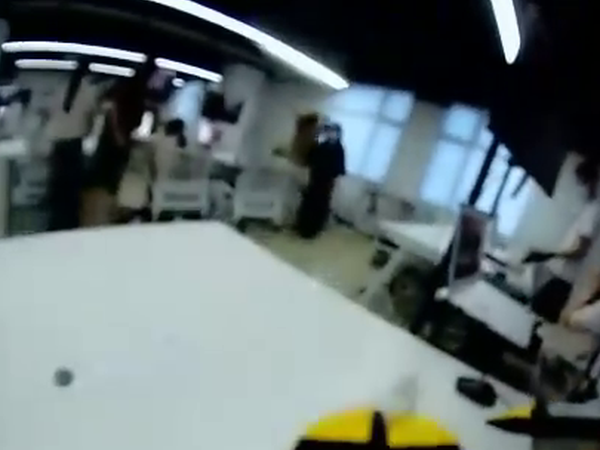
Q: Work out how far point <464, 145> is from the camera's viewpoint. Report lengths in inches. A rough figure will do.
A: 145
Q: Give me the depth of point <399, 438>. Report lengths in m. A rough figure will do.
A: 0.07
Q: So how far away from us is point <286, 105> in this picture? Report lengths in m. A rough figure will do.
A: 5.44
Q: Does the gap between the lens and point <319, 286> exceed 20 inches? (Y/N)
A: Y.
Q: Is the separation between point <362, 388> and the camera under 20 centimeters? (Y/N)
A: N.
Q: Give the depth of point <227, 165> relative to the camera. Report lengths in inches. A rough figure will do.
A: 127
